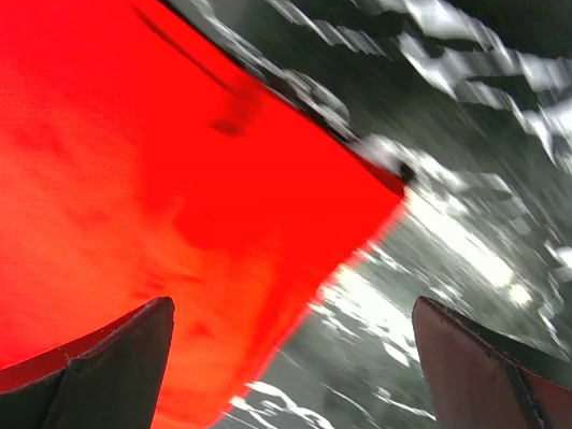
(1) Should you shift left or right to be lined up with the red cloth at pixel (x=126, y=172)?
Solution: Hmm, left.
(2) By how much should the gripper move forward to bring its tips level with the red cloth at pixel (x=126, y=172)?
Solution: 128 millimetres ahead.
